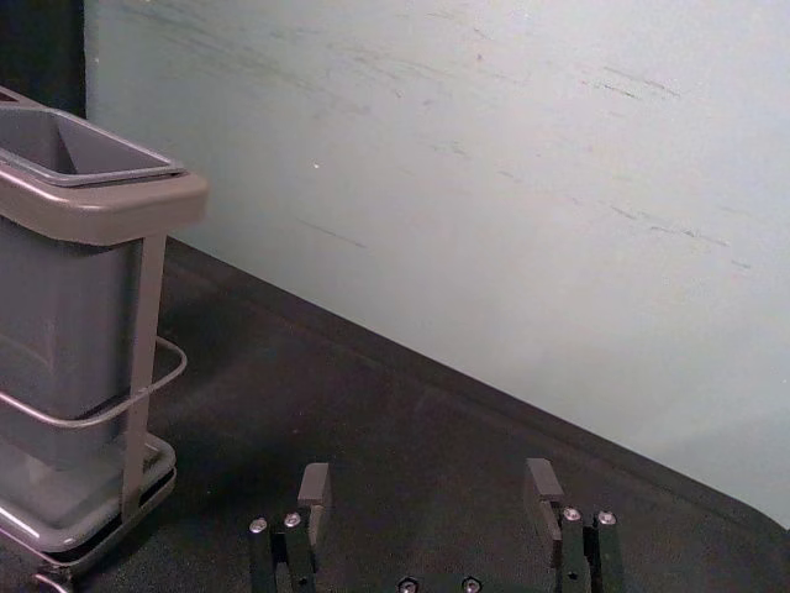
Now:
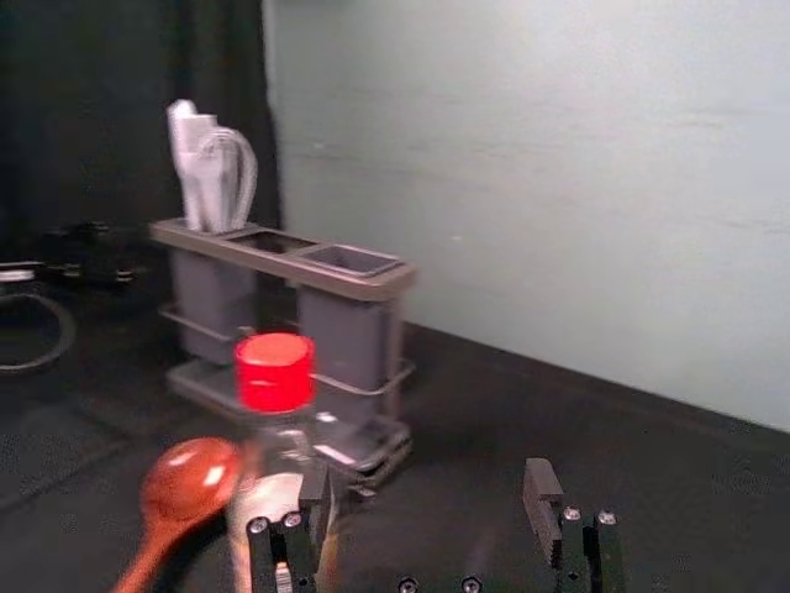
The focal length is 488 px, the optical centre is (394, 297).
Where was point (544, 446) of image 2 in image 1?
[387, 480]
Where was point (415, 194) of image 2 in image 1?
[272, 98]
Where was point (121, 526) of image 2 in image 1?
out of view
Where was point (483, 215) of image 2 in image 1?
[352, 144]
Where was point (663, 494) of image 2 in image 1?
[530, 559]
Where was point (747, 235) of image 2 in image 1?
[630, 226]
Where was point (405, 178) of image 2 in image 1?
[262, 74]
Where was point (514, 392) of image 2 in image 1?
[356, 388]
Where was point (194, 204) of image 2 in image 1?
out of view
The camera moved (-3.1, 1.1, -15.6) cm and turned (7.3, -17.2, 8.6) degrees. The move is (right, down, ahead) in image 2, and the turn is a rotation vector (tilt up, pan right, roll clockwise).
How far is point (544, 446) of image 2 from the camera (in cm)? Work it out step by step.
Same point in image 1: (387, 480)
Lens distortion: small
With the camera's turn undone = (387, 480) rotated by (-7.3, 17.2, -8.6) degrees = (578, 554)
Shift in y = 554 - 446 = 108 px
Pixels from centre = 554 - 297 = 257 px
Depth = (focal length × move down - pixels from centre × move ahead) / shift = (488 × 1.1 - 257 × (-15.6)) / 108 = (536.8 - (-4009.2)) / 108 = 4546 / 108 = 42.1 cm
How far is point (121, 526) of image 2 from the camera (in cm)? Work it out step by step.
Same point in image 1: out of view, so can't triangulate
Depth ≈ 32.4 cm
